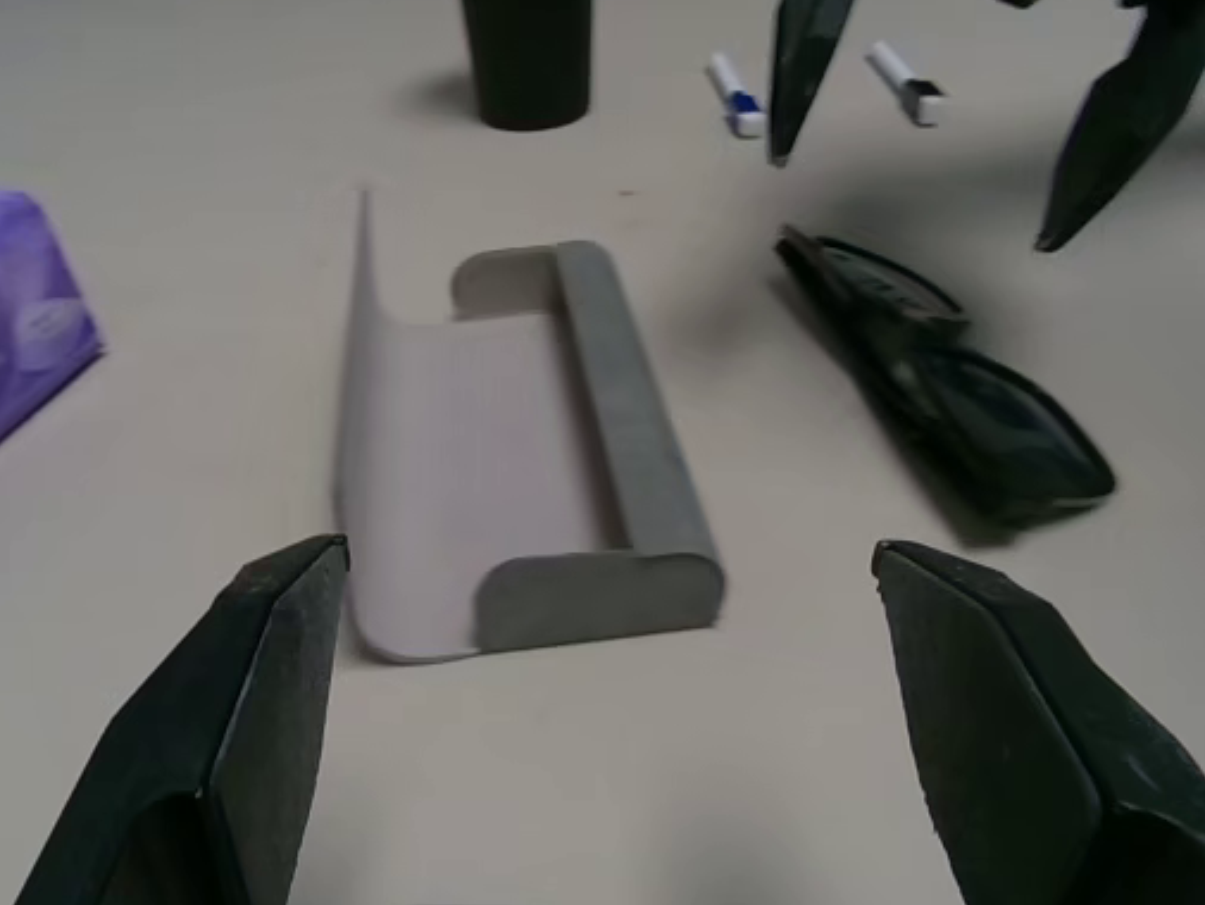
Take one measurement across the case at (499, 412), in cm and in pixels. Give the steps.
Physical span ≈ 9.6 cm
Endpoints: (337, 434), (659, 392)
Span in pixels = √((659 − 337)² + (434 − 392)²) = 325 px
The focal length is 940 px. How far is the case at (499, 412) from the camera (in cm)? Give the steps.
Distance = focal length × physical span / span in pixels = 940 × 9.6 / 325 = 27.8 cm
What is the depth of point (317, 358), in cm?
32.4
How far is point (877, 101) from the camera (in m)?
0.465
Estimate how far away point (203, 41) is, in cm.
66.6
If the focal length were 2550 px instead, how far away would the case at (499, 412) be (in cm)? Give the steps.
Distance = focal length × physical span / span in pixels = 2550 × 9.6 / 325 = 75.3 cm
